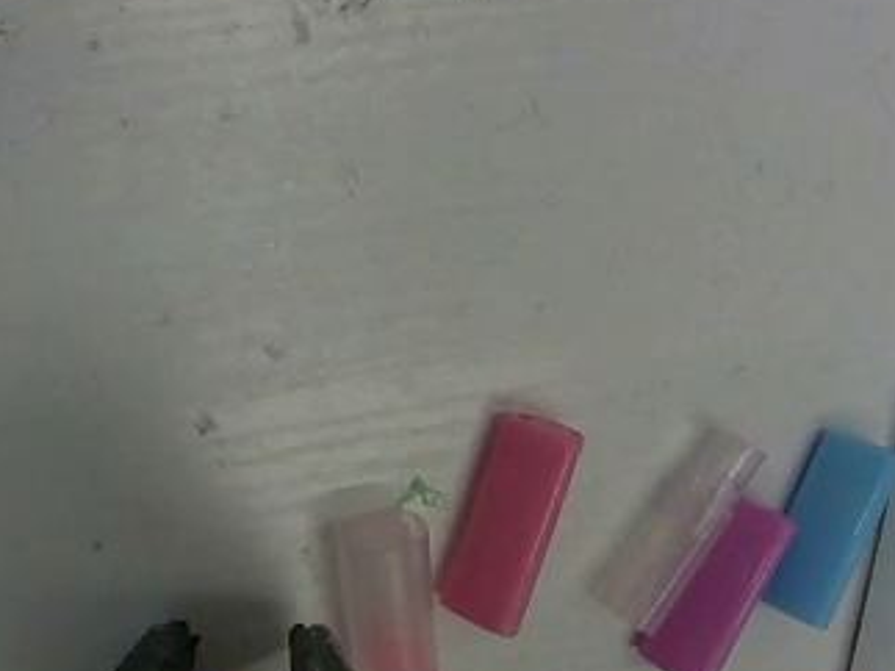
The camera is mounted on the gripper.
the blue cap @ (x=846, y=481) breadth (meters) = 0.013
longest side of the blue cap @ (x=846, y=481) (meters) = 0.030
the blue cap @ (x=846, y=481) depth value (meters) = 0.168
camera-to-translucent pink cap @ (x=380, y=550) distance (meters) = 0.155
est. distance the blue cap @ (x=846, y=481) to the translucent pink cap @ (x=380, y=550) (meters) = 0.075
